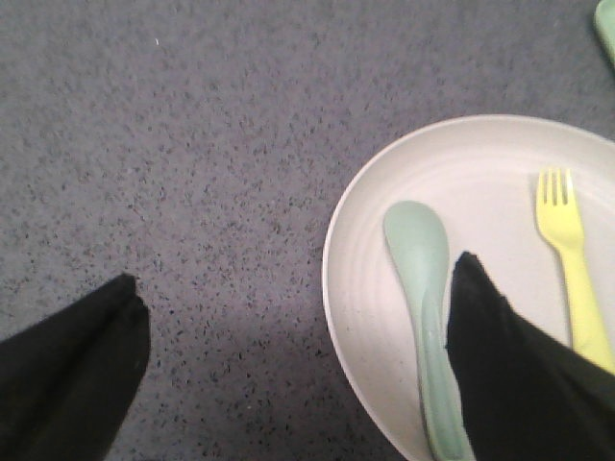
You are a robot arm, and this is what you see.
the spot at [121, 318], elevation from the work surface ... 6.8 in
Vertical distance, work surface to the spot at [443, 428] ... 0.0 in
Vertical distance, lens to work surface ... 10.3 in
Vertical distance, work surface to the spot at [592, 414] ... 7.5 in
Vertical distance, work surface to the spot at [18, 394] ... 7.6 in
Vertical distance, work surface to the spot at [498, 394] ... 6.6 in
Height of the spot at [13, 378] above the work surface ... 7.6 in
